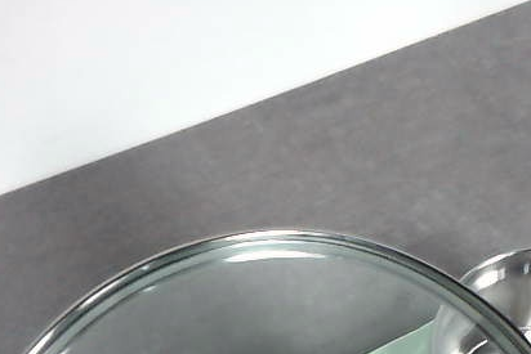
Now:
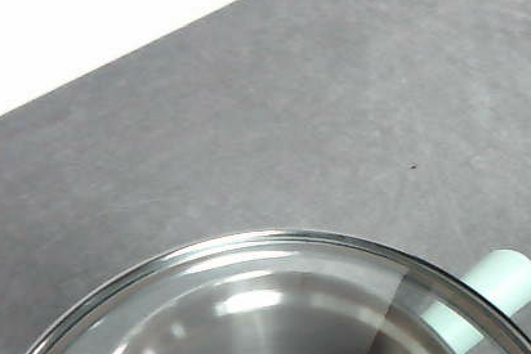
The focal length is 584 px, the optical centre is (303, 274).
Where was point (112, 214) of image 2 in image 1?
[373, 186]
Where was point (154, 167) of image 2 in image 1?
[407, 153]
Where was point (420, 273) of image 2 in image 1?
moved
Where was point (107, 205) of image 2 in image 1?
[369, 178]
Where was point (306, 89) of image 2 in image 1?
out of view
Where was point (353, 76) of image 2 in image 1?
out of view
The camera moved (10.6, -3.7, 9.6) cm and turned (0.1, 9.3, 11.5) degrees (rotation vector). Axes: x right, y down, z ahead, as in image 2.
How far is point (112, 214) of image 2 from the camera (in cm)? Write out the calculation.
In image 1: (373, 186)
Lens distortion: small
Corrected for the turn = (373, 186) rotated by (-0.1, -9.3, -11.5) degrees = (260, 185)
Disparity in x = 260 − 112 = 148 px
Pixels from centre = 260 − 303 = -43 px
Depth = (focal length × move right − pixels from centre × move ahead) / disparity = (584 × 10.6 − (-43) × 9.6) / 148 = (6190.4 − (-412.8)) / 148 = 6603.2 / 148 = 44.6 cm
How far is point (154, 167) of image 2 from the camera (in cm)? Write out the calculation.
In image 1: (407, 153)
Lens distortion: small
Corrected for the turn = (407, 153) rotated by (-0.1, -9.3, -11.5) degrees = (286, 147)
Disparity in x = 286 − 154 = 132 px
Pixels from centre = 286 − 303 = -17 px
Depth = (focal length × move right − pixels from centre × move ahead) / disparity = (584 × 10.6 − (-17) × 9.6) / 132 = (6190.4 − (-163.2)) / 132 = 6353.6 / 132 = 48.1 cm
